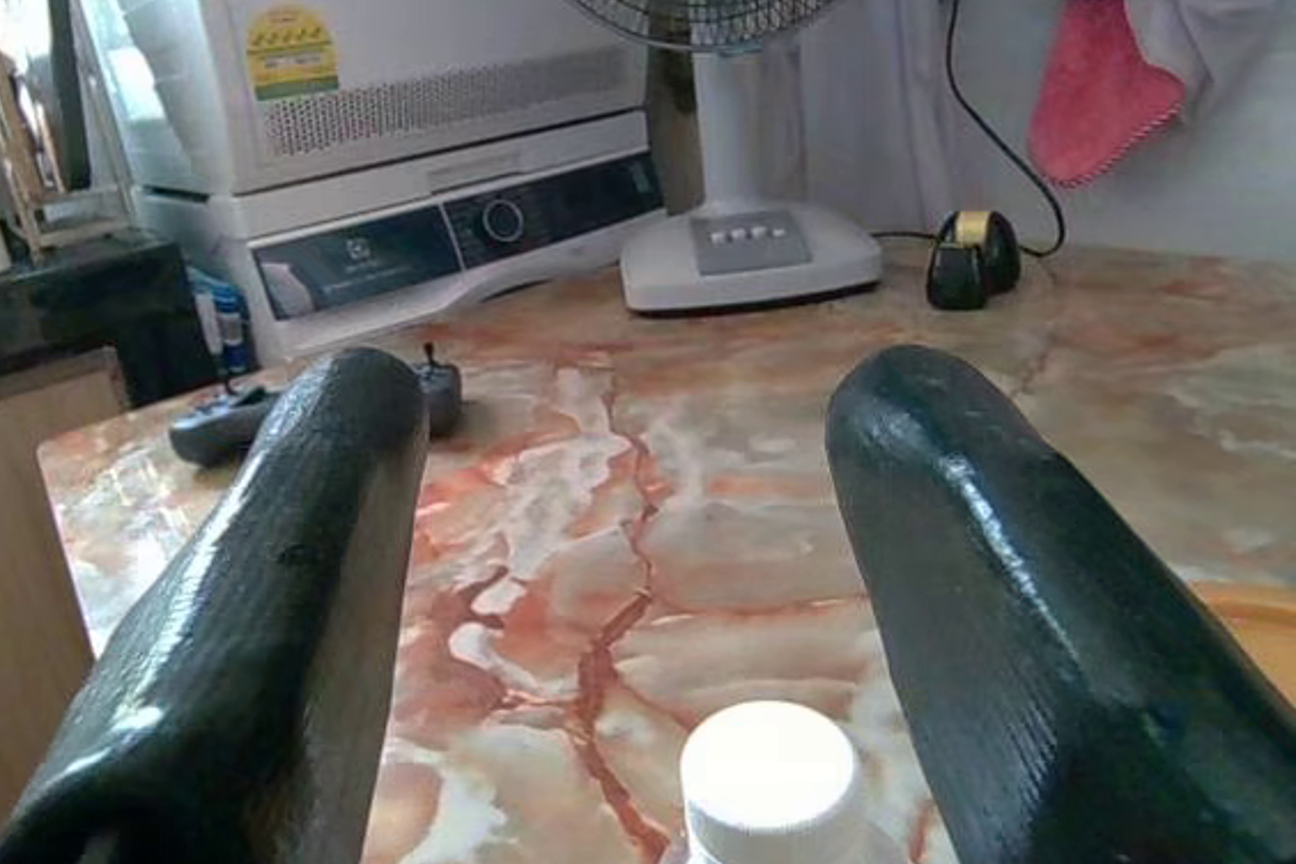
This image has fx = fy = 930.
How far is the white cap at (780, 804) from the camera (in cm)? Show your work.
Real span ≈ 2.8 cm
Endpoints: (685, 815), (863, 795)
Span in the image = sqrt((863 - 685)^2 + (815 - 795)^2) = 179 px
Distance from the camera = focal length * real span / span in the image = 930 * 2.8 / 179 = 14.5 cm
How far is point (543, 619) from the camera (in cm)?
42.6
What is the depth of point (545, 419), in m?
0.652
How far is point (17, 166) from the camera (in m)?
0.983
